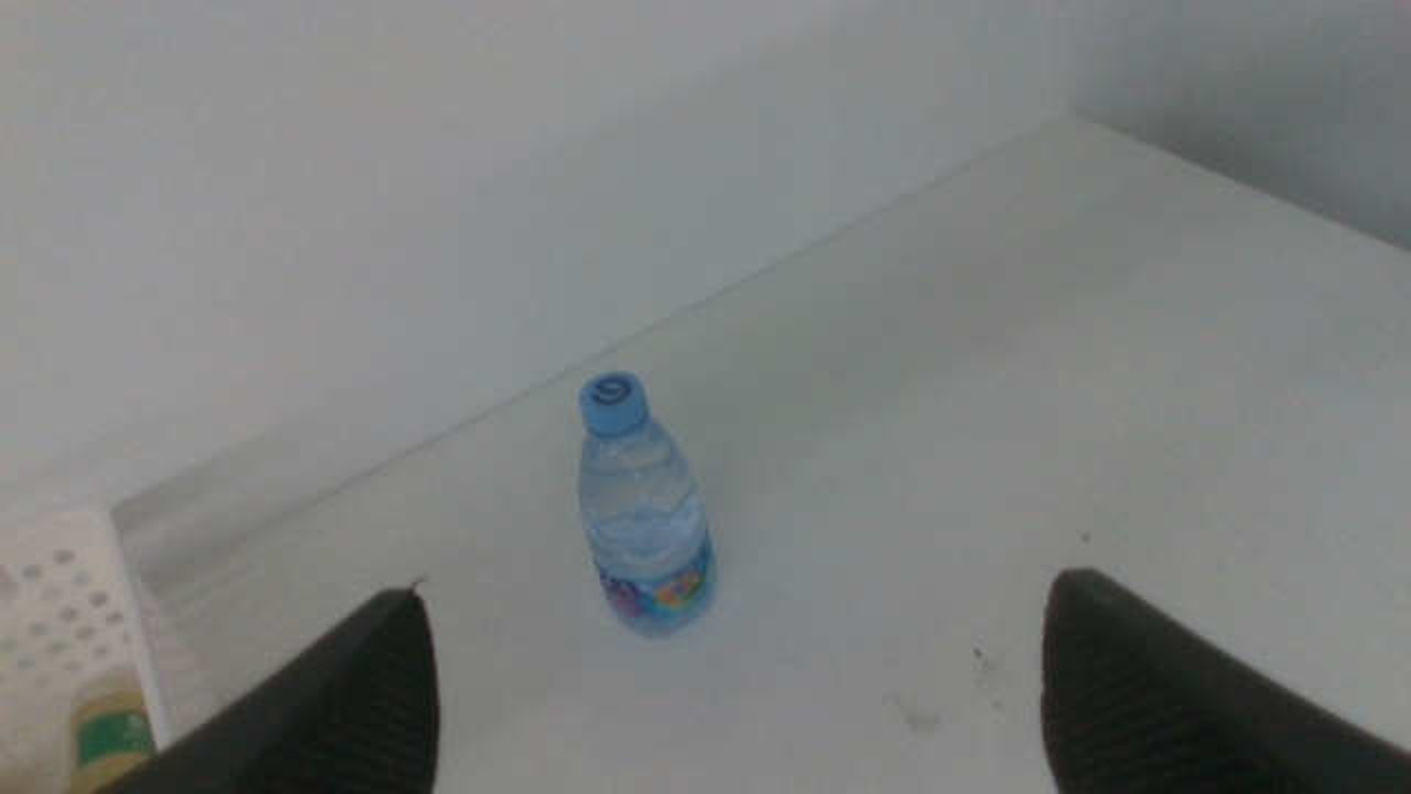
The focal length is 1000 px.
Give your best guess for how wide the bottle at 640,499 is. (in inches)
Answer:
2.3 inches
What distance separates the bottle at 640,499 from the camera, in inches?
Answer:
19.3 inches
